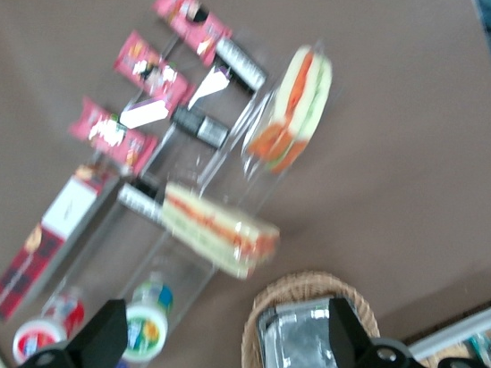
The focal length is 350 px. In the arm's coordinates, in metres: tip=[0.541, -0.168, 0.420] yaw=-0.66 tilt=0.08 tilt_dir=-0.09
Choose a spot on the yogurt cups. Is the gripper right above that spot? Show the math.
Yogurt cups: pixel (146, 321)
Where the gripper would land: (231, 215)
Gap right in the image ≈ -0.094 m
Gap up in the image ≈ -0.110 m
Image right, in the arm's axes = (cos(yaw), sin(yaw)) = (cos(-0.66), sin(-0.66)) = (0.790, -0.613)
Image up, in the arm's axes = (-sin(yaw), cos(yaw)) = (0.613, 0.790)
Move = gap right * image right + gap up * image up = -0.094 * (0.790, -0.613) + (-0.110) * (0.613, 0.790) = (-0.142, -0.029) m
New position = tip + move = (0.541, -0.168) + (-0.142, -0.029) = (0.399, -0.197) m
Length of the move = sqrt((-0.142)^2 + (-0.029)^2) = 0.145 m
Lined up (within 0.02 m)? 0.145 >= 0.02, so no
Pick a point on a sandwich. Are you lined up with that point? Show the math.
Sandwich: pixel (299, 107)
Where the gripper would land: (231, 215)
Gap right in the image ≈ 0.070 m
Gap up in the image ≈ 0.111 m
Image right, in the arm's axes = (cos(yaw), sin(yaw)) = (cos(-0.66), sin(-0.66)) = (0.790, -0.613)
Image up, in the arm's axes = (-sin(yaw), cos(yaw)) = (0.613, 0.790)
Move = gap right * image right + gap up * image up = 0.070 * (0.790, -0.613) + 0.111 * (0.613, 0.790) = (0.123, 0.045) m
New position = tip + move = (0.541, -0.168) + (0.123, 0.045) = (0.664, -0.123) m
Length of the move = sqrt(0.123^2 + 0.045^2) = 0.131 m
Lined up (within 0.02 m)? 0.131 >= 0.02, so no
